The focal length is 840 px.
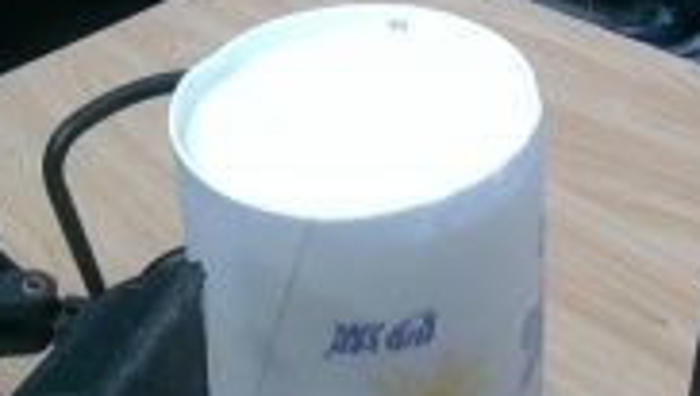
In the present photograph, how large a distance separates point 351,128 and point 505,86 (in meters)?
0.026

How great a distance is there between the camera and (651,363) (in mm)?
324

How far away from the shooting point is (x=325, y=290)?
0.385 feet

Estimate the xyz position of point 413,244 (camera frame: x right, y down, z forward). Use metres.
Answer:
(0.009, 0.006, 0.114)

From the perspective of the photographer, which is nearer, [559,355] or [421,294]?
[421,294]

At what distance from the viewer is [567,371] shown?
1.066 feet

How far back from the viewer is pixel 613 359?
0.328m

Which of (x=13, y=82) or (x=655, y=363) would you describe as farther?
(x=13, y=82)

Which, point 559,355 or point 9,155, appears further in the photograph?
point 9,155

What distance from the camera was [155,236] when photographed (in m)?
0.410

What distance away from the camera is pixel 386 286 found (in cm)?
11.6

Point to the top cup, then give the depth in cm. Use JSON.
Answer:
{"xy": [371, 271], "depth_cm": 11.5}

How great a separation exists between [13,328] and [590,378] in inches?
8.69

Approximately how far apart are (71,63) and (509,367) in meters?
0.470

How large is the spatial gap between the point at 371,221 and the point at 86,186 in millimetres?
361

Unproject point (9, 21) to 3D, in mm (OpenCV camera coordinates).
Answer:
(-521, -268, 1326)

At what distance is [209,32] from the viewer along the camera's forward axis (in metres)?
0.563

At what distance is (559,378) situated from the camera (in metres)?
0.322
